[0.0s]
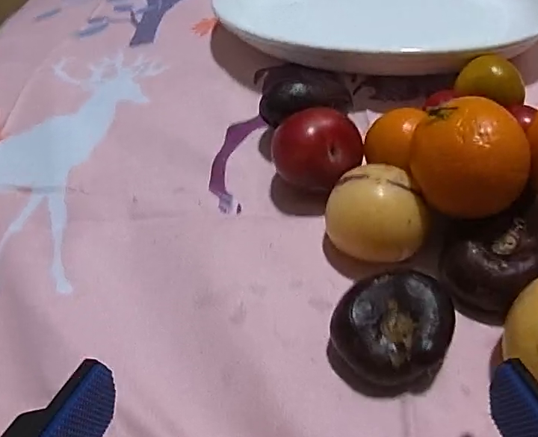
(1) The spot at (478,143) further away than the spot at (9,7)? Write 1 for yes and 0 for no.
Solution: 0
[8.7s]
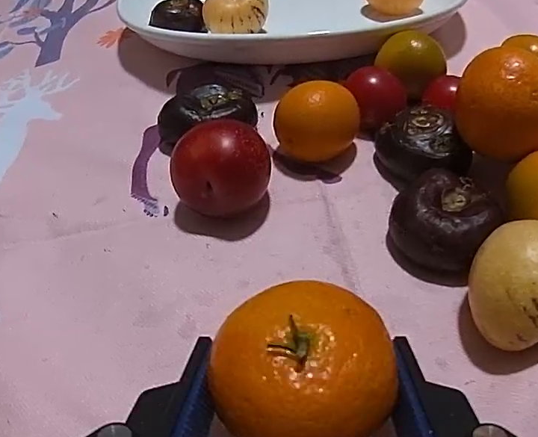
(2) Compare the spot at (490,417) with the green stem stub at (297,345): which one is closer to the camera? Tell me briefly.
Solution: The green stem stub at (297,345) is nearer.
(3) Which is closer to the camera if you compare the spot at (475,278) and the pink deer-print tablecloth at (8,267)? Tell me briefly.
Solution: The spot at (475,278) is the nearer one.
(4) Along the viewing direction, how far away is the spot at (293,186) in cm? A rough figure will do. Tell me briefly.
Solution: 20 centimeters or so.
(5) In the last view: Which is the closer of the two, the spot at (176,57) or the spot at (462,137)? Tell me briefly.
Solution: The spot at (462,137), I think.
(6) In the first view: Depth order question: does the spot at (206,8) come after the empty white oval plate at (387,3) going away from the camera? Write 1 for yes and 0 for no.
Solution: 1
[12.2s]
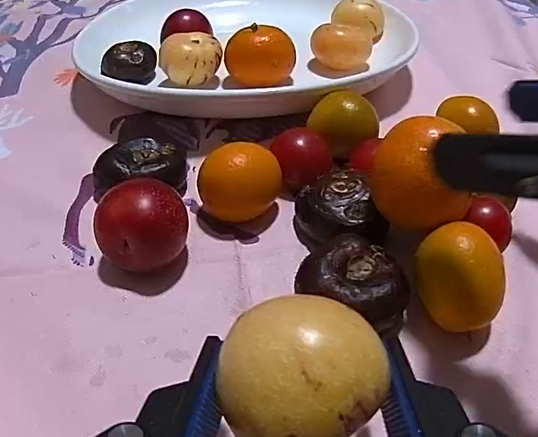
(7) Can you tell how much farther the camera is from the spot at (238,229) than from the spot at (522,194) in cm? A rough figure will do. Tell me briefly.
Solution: That's about 10 centimeters.
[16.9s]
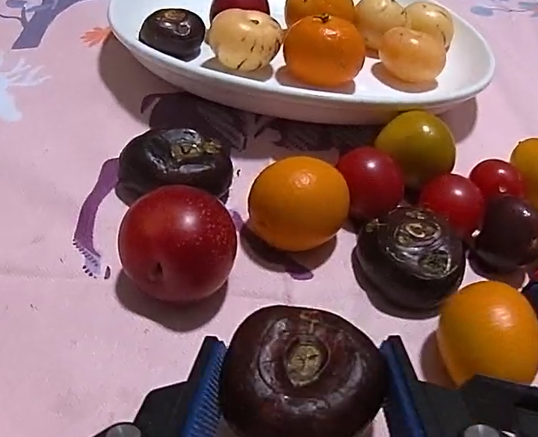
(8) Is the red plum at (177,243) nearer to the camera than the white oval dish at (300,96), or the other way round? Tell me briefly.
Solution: It looks like the red plum is nearer.
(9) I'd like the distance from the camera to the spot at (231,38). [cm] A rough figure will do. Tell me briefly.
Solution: Around 23 centimeters.
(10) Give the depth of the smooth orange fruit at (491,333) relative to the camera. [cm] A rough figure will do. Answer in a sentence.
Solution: The camera is 13 centimeters from the smooth orange fruit at (491,333).
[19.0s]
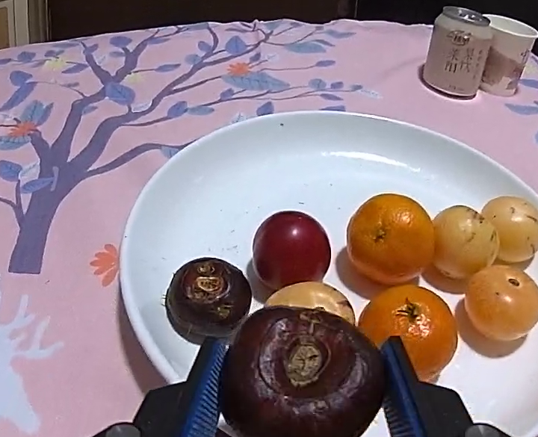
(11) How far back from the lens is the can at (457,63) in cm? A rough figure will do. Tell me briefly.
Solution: I'd say 43 centimeters.
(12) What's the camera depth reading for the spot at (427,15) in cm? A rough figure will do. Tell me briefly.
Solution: That's 121 centimeters.
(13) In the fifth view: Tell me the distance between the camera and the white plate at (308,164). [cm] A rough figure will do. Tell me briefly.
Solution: Roughly 32 centimeters.
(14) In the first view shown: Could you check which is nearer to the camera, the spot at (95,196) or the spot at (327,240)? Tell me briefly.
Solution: The spot at (327,240) is in front.
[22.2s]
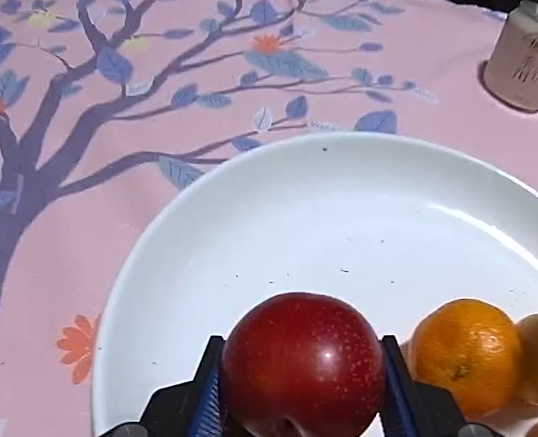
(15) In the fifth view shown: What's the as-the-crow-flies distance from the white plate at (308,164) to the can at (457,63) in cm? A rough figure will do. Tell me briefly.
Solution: Just about 24 centimeters.
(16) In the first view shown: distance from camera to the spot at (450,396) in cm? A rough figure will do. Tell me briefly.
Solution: It's about 13 centimeters away.
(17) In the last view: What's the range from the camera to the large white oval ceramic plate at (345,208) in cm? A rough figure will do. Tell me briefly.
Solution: I'd say 23 centimeters.
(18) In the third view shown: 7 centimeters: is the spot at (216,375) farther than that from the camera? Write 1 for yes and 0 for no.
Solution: 1
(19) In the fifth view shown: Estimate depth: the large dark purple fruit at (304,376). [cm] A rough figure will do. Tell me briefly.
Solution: It's about 10 centimeters away.
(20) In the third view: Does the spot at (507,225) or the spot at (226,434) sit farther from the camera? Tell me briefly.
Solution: The spot at (507,225) is further away.
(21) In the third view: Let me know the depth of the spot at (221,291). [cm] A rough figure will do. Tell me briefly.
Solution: Depth: 18 centimeters.
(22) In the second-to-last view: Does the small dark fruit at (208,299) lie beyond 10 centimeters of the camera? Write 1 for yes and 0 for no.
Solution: 1
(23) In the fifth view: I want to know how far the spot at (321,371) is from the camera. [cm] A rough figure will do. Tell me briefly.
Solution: Close to 10 centimeters.
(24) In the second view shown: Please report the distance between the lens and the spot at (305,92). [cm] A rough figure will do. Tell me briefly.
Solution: Around 19 centimeters.
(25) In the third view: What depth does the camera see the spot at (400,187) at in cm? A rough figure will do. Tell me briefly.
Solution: 16 centimeters, roughly.
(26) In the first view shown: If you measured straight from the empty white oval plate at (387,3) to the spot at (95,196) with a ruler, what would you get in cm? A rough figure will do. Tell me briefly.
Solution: My estimate is 26 centimeters.
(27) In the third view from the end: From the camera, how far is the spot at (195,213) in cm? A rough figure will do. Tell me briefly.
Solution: Roughly 14 centimeters from the viewpoint.
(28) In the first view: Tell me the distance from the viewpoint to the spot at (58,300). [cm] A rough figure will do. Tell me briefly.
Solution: That's 19 centimeters.
